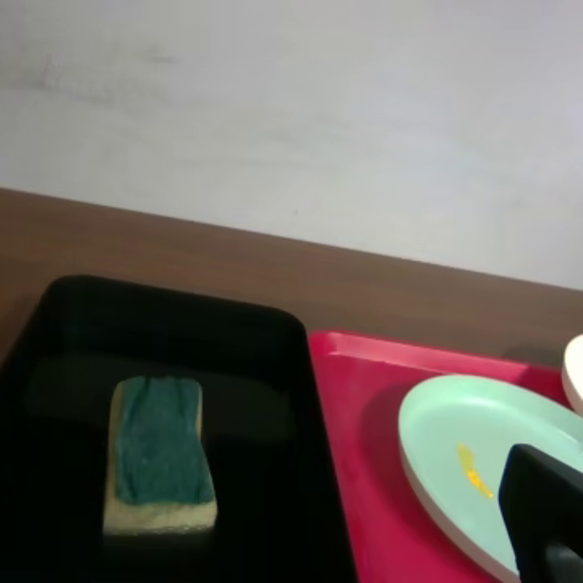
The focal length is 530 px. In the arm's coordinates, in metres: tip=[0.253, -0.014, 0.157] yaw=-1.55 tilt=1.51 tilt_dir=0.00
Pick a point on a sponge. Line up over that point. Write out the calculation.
Sponge: at (161, 454)
Going straight down, the gripper lands: below the picture
Gap right in the picture ≈ -0.014 m
Gap up in the picture ≈ 0.131 m
Picture right, in the arm's axes = (cos(yaw), sin(yaw)) = (cos(-1.55), sin(-1.55)) = (0.021, -1.000)
Picture up, in the arm's axes = (-sin(yaw), cos(yaw)) = (1.000, 0.021)
Move = gap right * picture right + gap up * picture up = -0.014 * (0.021, -1.000) + 0.131 * (1.000, 0.021) = (0.131, 0.017) m
Goal = tip + move = (0.253, -0.014) + (0.131, 0.017) = (0.384, 0.003) m
Distance to move = sqrt(0.131^2 + 0.017^2) = 0.132 m
Lined up before the move (within 0.02 m)? 0.132 >= 0.02, so no
